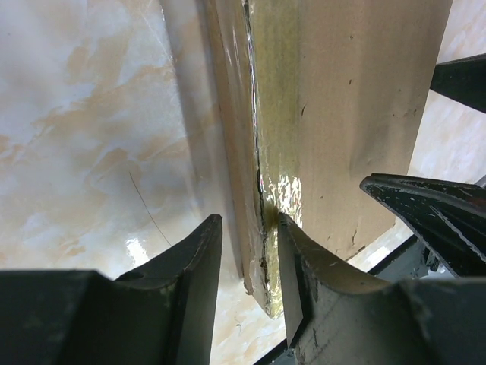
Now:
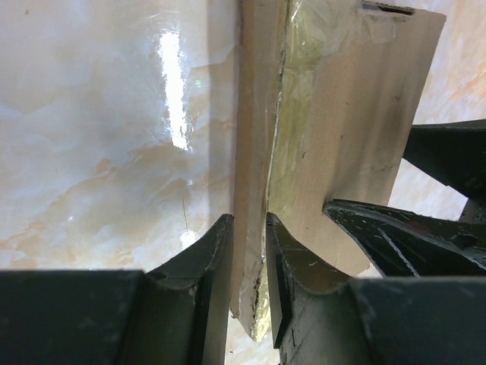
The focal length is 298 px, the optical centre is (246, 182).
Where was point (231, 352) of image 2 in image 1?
[239, 325]
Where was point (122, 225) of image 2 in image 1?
[56, 212]
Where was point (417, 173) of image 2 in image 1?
[445, 107]
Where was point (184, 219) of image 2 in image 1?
[138, 196]
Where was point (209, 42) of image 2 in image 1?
out of view
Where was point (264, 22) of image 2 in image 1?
out of view
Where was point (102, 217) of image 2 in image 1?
[25, 206]
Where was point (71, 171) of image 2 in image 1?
out of view
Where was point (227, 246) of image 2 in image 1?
on the gripper
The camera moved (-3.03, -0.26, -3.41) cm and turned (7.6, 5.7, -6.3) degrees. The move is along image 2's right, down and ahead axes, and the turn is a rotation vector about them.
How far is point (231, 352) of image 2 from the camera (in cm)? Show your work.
In image 1: (239, 325)
Lens distortion: small
Without the rotation = (239, 325) rotated by (-7.6, -5.7, 6.3) degrees = (188, 376)
Disparity in x = 188 − 231 = -43 px
Pixels from centre = 188 − 246 = -58 px
Depth = (focal length × move right − pixels from centre × move ahead) / disparity = (298 × (-3.03) − (-58) × (-3.41)) / (-43) = (-902.94 − 197.78) / (-43) = -1100.72 / (-43) = 25.6 cm
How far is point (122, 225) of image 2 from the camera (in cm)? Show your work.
In image 1: (56, 212)
Lens distortion: small
Without the rotation = (56, 212) rotated by (-7.6, -5.7, 6.3) degrees = (2, 231)
Disparity in x = 2 − 122 = -120 px
Pixels from centre = 2 − 246 = -244 px
Depth = (focal length × move right − pixels from centre × move ahead) / disparity = (298 × (-3.03) − (-244) × (-3.41)) / (-120) = (-902.94 − 832.04) / (-120) = -1734.98 / (-120) = 14.5 cm
